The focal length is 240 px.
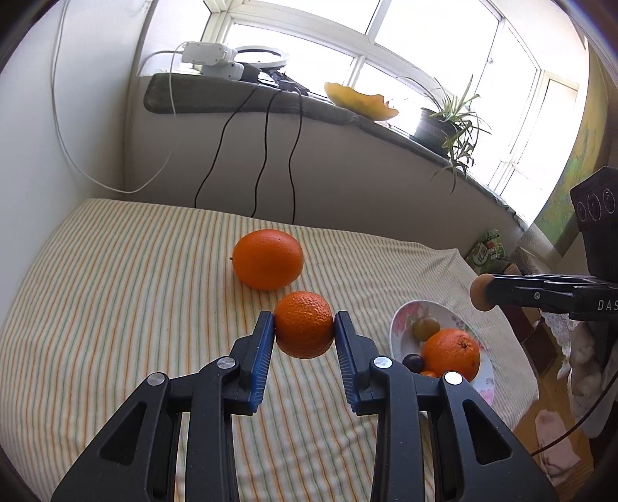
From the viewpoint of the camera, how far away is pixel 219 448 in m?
0.039

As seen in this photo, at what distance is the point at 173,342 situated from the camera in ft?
0.568

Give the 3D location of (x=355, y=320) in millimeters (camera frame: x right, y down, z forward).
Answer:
(59, 74, 265)

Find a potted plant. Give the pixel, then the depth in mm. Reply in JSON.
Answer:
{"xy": [448, 119], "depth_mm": 440}

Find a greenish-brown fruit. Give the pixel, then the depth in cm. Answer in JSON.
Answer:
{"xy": [425, 328], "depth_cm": 24.1}

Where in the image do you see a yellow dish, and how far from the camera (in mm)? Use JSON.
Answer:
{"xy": [359, 100], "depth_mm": 409}

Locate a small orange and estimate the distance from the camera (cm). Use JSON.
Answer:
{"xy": [303, 325], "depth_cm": 10.2}

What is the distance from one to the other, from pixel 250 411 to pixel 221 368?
18mm

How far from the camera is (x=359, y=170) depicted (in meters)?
0.503

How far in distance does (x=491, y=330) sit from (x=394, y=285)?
241mm

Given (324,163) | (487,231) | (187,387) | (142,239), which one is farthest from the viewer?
(487,231)

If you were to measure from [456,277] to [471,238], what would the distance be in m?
0.472

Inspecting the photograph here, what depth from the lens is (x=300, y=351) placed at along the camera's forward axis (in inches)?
4.10

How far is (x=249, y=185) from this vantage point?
18.16 inches

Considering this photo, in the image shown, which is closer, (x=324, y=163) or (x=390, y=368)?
(x=390, y=368)

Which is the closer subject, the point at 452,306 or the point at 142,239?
the point at 142,239

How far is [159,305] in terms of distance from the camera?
0.636 feet

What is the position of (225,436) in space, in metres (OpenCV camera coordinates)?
(-0.020, 0.045, 0.044)

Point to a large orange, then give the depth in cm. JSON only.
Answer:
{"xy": [268, 258], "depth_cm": 22.4}

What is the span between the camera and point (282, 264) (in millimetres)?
230

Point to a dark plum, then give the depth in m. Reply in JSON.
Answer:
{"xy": [413, 362], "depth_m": 0.208}

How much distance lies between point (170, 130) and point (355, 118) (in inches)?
14.45

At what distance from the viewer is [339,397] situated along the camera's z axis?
0.184m
